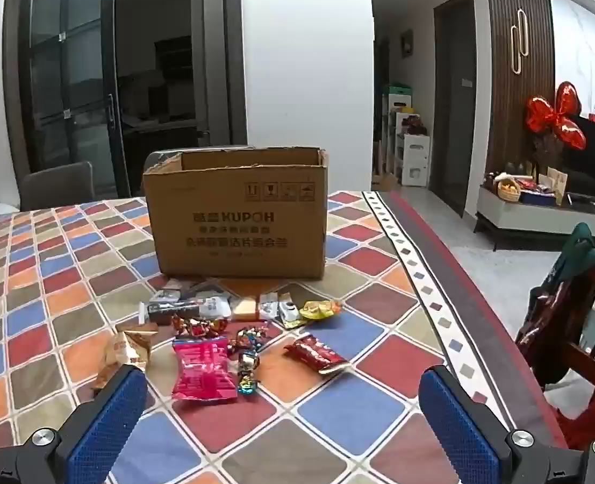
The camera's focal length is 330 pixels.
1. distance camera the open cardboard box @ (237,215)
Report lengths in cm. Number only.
40.0
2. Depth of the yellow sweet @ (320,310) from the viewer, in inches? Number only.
13.7
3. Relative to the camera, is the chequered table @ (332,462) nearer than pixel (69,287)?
Yes.
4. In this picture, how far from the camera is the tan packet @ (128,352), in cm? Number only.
26.3
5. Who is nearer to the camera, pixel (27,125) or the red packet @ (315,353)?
red packet @ (315,353)
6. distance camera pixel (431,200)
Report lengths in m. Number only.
3.207
